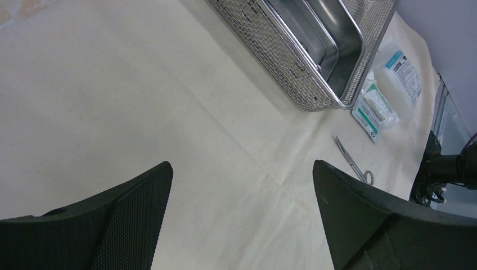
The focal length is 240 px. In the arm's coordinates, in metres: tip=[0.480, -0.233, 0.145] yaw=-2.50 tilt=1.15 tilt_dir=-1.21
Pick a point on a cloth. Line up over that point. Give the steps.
Cloth: at (138, 88)
Where the gripper would land: (182, 173)
Error right in the image ≈ -0.050 m
Error up in the image ≈ 0.081 m
Image right, in the arm's axes = (cos(yaw), sin(yaw)) = (cos(-2.50), sin(-2.50)) = (-0.801, -0.598)
Image up, in the arm's axes = (-sin(yaw), cos(yaw)) = (0.598, -0.801)
Move = error right · image right + error up · image up = -0.050 · (-0.801, -0.598) + 0.081 · (0.598, -0.801) = (0.088, -0.035) m
New position = tip + move = (0.480, -0.233) + (0.088, -0.035) = (0.568, -0.268) m
Distance to move = √(0.088² + (-0.035)²) = 0.095 m
Already lined up (within 0.02 m)? 0.095 ≥ 0.02, so no
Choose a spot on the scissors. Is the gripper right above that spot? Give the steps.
Scissors: at (348, 157)
Where the gripper would land: (182, 173)
Error right in the image ≈ 0.289 m
Error up in the image ≈ 0.034 m
Image right, in the arm's axes = (cos(yaw), sin(yaw)) = (cos(-2.50), sin(-2.50)) = (-0.801, -0.598)
Image up, in the arm's axes = (-sin(yaw), cos(yaw)) = (0.598, -0.801)
Move = error right · image right + error up · image up = 0.289 · (-0.801, -0.598) + 0.034 · (0.598, -0.801) = (-0.211, -0.200) m
New position = tip + move = (0.480, -0.233) + (-0.211, -0.200) = (0.269, -0.433) m
Distance to move = √((-0.211)² + (-0.200)²) = 0.291 m
Lined up (within 0.02 m)? 0.291 ≥ 0.02, so no
